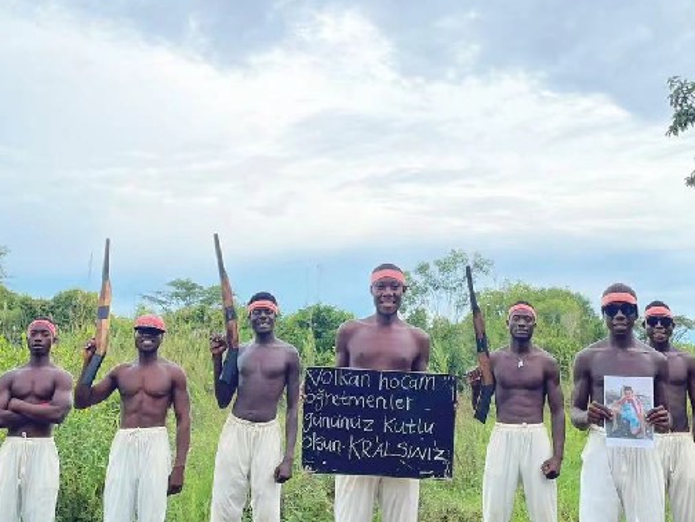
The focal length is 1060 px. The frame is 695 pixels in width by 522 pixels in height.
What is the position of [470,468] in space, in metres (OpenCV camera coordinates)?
(1.74, 2.89, 15.12)

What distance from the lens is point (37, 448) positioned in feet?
24.9

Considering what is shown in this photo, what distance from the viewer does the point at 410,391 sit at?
6257mm

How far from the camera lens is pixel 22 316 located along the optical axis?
2224 cm

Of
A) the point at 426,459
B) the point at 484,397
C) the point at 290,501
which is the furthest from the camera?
the point at 290,501

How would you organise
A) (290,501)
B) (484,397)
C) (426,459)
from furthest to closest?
(290,501) → (484,397) → (426,459)

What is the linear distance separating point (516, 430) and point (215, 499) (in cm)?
224

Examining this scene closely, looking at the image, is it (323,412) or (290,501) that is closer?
(323,412)

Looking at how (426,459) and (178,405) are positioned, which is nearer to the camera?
(426,459)

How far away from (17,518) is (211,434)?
5369 millimetres

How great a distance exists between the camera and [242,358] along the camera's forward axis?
7.90m

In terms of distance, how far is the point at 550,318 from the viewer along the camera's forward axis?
81.6 ft

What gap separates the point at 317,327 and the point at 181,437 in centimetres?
1264

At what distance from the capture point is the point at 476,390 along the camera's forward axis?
784cm

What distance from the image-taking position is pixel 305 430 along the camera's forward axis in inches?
247

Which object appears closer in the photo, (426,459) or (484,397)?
(426,459)

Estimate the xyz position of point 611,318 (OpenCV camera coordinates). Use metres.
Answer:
(1.52, 0.33, 6.12)

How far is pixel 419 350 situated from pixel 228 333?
1.92 metres

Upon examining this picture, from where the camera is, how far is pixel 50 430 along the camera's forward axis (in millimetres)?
7669

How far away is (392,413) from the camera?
20.3 feet

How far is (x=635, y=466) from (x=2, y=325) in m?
18.0

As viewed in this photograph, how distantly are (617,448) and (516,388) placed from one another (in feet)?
5.93

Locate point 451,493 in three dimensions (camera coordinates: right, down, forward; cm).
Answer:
(138, 304, 1426)
